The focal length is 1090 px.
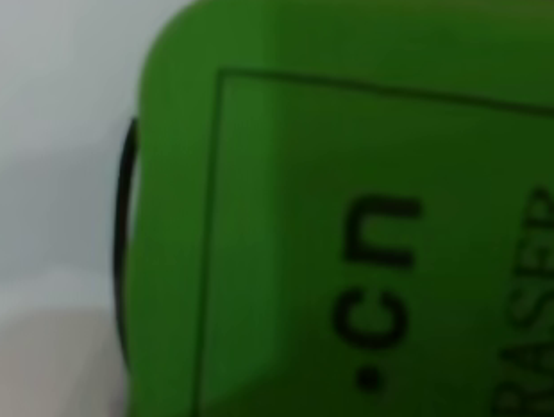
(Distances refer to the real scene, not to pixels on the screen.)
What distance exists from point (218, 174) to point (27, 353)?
58 millimetres

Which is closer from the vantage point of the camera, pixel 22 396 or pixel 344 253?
pixel 344 253

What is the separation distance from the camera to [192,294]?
3.76 inches

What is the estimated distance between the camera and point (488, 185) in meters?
0.09

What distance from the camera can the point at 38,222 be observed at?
0.13 metres

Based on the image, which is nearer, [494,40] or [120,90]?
[494,40]

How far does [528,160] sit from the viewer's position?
89 mm

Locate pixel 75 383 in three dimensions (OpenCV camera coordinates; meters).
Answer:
(-0.025, 0.022, 0.141)

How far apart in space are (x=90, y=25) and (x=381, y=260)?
4.8 cm

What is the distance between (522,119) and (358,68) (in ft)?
0.05

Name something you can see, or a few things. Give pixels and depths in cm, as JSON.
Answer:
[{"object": "eraser", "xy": [467, 280], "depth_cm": 9.2}]

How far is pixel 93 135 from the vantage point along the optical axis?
0.13 m

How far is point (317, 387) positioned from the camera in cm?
9.7

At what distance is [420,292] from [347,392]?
0.01m

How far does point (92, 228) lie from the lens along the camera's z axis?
13.2 centimetres

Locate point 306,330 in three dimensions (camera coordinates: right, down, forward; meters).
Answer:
(0.003, 0.011, 0.095)

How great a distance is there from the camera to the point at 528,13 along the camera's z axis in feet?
0.29
